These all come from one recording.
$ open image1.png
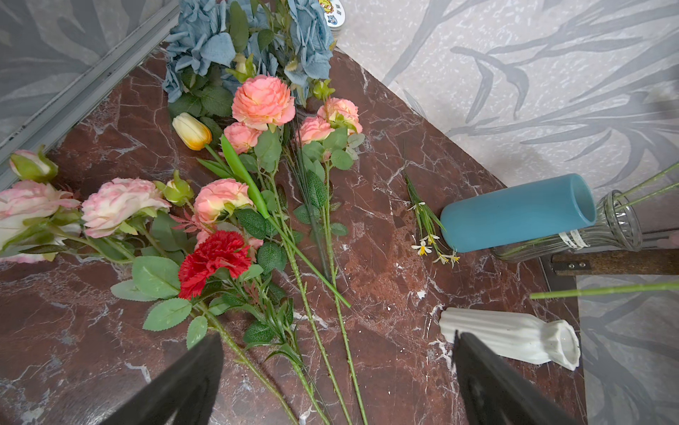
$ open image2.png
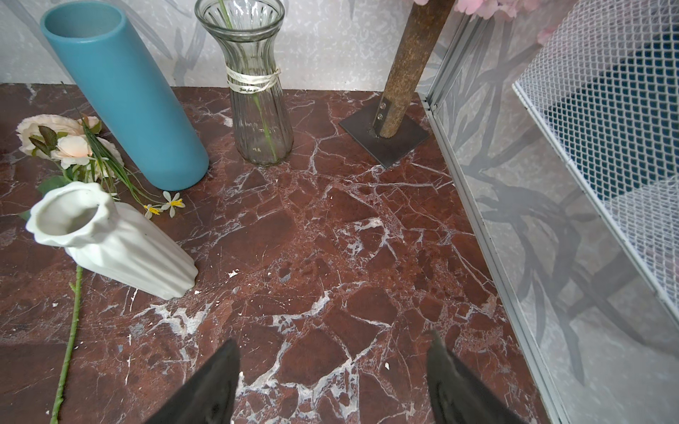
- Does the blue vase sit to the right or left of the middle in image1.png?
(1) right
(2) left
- (1)
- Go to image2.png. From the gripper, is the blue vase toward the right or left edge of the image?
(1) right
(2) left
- (2)
